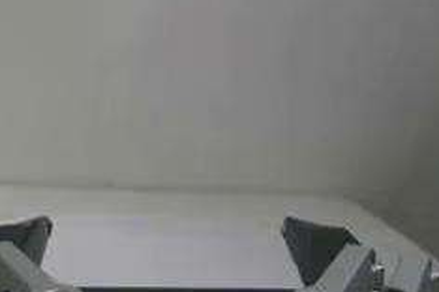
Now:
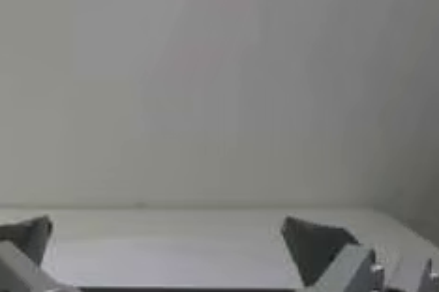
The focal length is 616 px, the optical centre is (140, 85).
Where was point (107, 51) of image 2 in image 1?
[81, 27]
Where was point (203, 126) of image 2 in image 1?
[176, 108]
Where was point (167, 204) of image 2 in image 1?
[137, 186]
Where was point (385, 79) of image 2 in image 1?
[360, 68]
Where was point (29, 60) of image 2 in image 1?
[0, 33]
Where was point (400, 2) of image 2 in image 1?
out of view
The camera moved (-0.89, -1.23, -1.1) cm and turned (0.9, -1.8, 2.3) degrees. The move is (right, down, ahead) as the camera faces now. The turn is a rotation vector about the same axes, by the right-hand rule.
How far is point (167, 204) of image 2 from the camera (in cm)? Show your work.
In image 1: (137, 186)
Lens distortion: small
Without the rotation = (137, 186) rotated by (-0.9, 1.8, -2.3) degrees = (161, 196)
Shift in y = 196 - 204 = -8 px, too small to triangulate
Depth by eye ~ 68.4 cm
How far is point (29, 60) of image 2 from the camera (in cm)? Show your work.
In image 1: (0, 33)
Lens distortion: small
Without the rotation = (0, 33) rotated by (-0.9, 1.8, -2.3) degrees = (19, 48)
Shift in y = 48 - 60 = -12 px
Pixels from centre = 48 - 85 = -37 px
Depth = (focal length * move down - pixels from centre * move ahead) / shift = (616 * (-1.23) - (-37) * (-1.1)) / (-12) = (-757.68 - 40.7) / (-12) = -798.38 / (-12) = 66.5 cm
